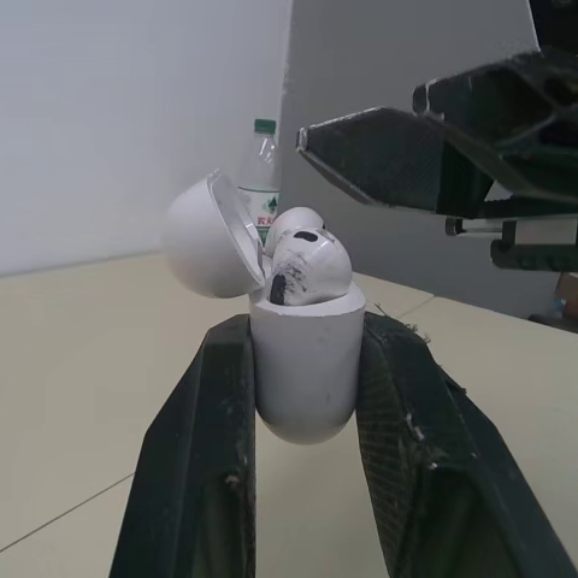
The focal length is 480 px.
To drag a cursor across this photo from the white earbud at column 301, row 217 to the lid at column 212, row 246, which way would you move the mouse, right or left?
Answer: left
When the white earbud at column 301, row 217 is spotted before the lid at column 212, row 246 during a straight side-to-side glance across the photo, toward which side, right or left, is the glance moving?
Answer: left
